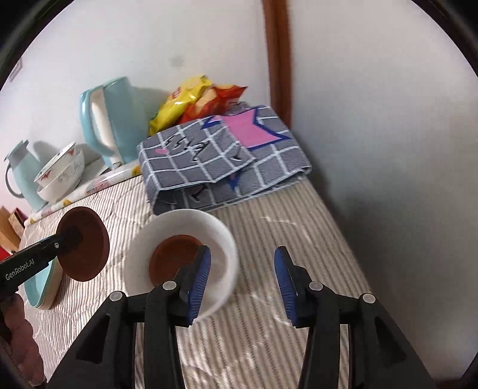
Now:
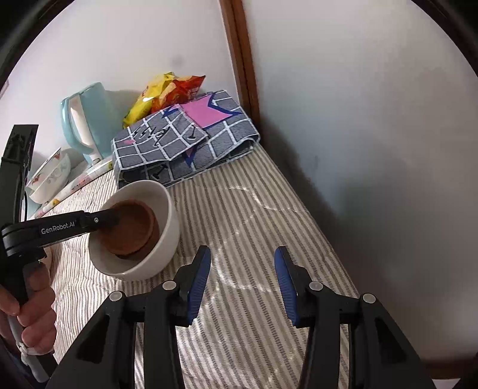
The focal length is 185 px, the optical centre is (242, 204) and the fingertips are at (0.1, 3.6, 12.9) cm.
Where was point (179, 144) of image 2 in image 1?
[221, 163]
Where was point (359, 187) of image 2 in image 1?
[392, 226]
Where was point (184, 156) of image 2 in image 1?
[228, 178]
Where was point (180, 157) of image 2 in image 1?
[224, 179]
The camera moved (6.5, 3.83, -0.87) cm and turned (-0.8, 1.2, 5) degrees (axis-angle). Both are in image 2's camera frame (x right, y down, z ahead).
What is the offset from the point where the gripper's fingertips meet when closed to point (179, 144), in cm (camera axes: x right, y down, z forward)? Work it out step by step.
In image 1: (221, 163)
Lens distortion: too large to triangulate
Depth: about 28.8 cm
Right of the camera: about -10.8 cm
Down from the camera: about -10.1 cm
Offset = (right, down, depth) - fingertips = (-10.8, -10.1, 28.8) - (0.1, 3.6, 12.9) = (-10.9, -13.7, 15.9) cm
Would the fingertips close on that exact spot? no
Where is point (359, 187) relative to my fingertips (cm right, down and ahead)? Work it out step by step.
In image 1: (392, 226)
Lens distortion: too large to triangulate
Depth: about 25.6 cm
Right of the camera: about 19.0 cm
Down from the camera: about -2.6 cm
Offset = (right, down, depth) - fingertips = (19.0, -2.6, 25.6) - (0.1, 3.6, 12.9) = (18.9, -6.2, 12.7) cm
Would the fingertips close on that exact spot? no
